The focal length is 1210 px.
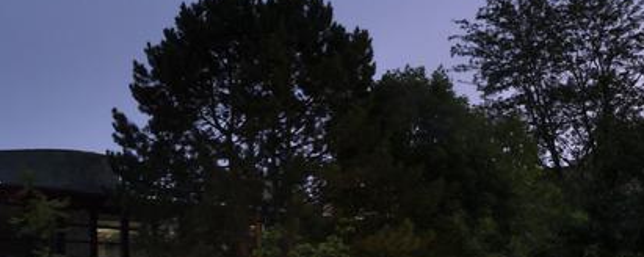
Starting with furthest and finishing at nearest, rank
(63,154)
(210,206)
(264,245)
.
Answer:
(63,154) → (210,206) → (264,245)

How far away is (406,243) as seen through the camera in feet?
97.6

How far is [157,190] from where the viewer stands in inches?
1255

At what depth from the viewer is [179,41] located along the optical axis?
3349 cm

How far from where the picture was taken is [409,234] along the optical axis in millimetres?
29974

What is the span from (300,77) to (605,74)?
12831 mm

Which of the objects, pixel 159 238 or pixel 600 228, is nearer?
pixel 600 228

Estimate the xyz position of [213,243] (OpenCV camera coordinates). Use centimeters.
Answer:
(-276, 294, 3067)

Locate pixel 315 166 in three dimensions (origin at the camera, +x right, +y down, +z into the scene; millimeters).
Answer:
(-172, 1003, 31599)

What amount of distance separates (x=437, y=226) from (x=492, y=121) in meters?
8.50

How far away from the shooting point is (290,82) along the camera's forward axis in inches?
1262

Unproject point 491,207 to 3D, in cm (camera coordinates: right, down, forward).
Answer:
(490, 231, 3555)

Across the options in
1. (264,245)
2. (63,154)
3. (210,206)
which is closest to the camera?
(264,245)

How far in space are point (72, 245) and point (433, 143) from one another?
11447 millimetres

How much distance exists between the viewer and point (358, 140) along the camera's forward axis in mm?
31803

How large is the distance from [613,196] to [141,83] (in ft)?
64.9

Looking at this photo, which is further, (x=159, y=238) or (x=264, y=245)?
(x=159, y=238)

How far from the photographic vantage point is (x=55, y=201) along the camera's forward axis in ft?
35.8

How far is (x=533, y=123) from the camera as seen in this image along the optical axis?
135 ft

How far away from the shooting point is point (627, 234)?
15.6m

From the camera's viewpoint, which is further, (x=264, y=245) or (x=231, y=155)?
(x=231, y=155)

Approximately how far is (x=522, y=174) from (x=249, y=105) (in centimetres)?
1037

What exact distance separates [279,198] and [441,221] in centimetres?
461
